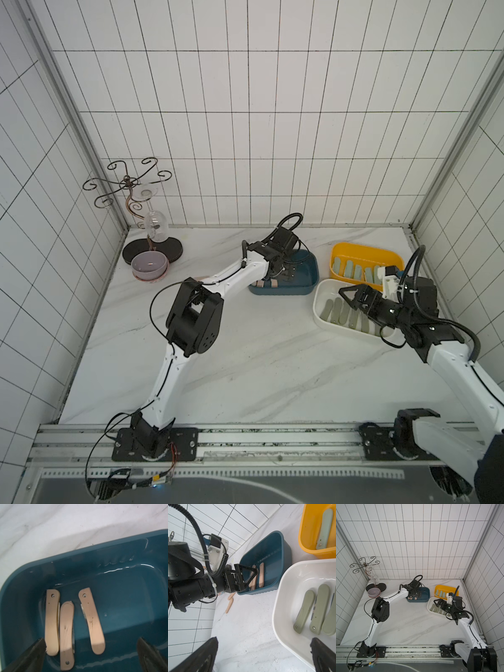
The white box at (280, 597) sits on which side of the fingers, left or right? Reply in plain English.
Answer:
For alignment with the white box at (280, 597), the direction of travel is right.
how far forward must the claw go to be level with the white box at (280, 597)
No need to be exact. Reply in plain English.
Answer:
Looking down the gripper's axis, the fingertips are behind the white box at (280, 597) by 13 centimetres.
